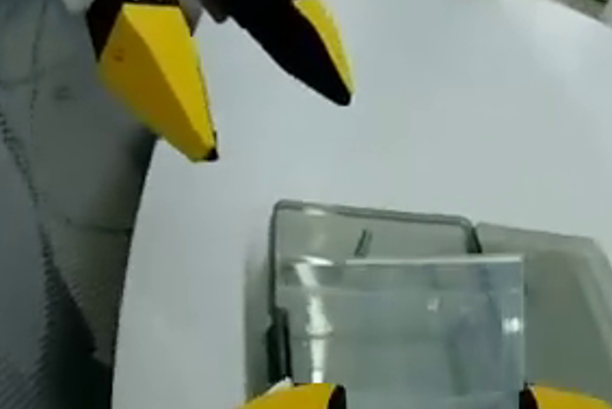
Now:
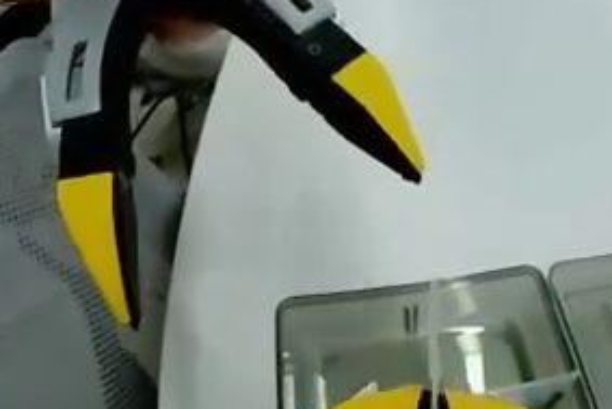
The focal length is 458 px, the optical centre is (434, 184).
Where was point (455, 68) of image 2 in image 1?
[404, 68]
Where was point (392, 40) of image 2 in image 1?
[355, 29]
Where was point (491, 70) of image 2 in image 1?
[434, 78]
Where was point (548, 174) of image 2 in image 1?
[468, 168]
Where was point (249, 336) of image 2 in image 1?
[216, 236]
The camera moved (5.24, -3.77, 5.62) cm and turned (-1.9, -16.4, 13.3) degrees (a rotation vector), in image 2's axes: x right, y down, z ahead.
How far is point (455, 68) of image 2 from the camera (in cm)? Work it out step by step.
In image 1: (404, 68)
Lens distortion: small
Corrected for the turn = (404, 68) rotated by (1.9, 16.4, -13.3) degrees = (507, 45)
Disparity in x = 507 − 455 = 52 px
Pixels from centre = 507 − 434 = 73 px
Depth = (focal length × move right − pixels from centre × move ahead) / disparity = (458 × 5.24 − 73 × 5.62) / 52 = (2399.92 − 410.26) / 52 = 1989.66 / 52 = 38.3 cm
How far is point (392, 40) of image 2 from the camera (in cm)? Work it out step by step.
In image 1: (355, 29)
Lens distortion: too large to triangulate
Estimated depth ≈ 42.4 cm
